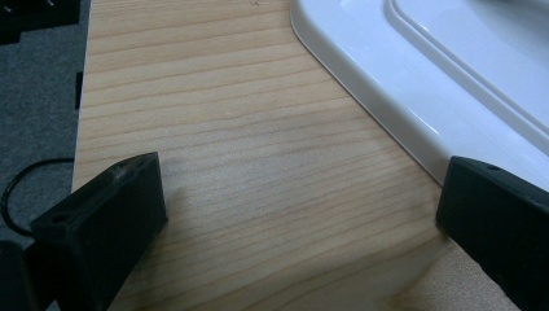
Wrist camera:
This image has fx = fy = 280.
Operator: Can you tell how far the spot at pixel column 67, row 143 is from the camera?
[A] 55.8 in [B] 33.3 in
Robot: B
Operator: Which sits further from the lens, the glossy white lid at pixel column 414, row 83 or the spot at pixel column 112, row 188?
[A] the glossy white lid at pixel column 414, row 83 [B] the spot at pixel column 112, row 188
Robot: A
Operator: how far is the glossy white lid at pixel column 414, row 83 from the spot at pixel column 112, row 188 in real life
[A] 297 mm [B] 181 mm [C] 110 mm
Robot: C
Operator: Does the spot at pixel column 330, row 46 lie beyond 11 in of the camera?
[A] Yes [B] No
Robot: B
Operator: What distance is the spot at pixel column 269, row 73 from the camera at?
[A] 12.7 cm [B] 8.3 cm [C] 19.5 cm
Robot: A
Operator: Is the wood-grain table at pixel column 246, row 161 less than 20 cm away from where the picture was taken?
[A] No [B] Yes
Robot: B
